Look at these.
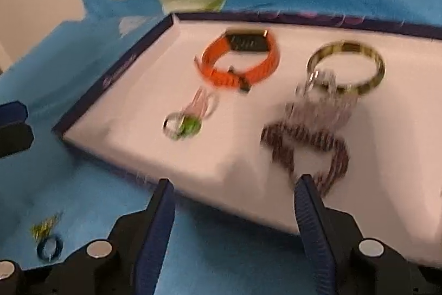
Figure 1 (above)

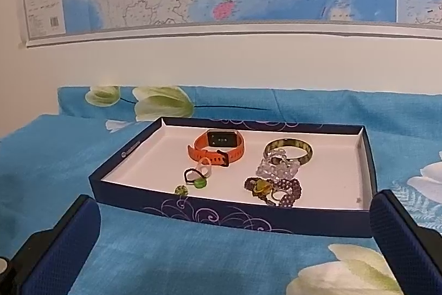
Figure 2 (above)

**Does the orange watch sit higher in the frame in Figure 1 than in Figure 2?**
Yes

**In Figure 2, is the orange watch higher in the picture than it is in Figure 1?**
No

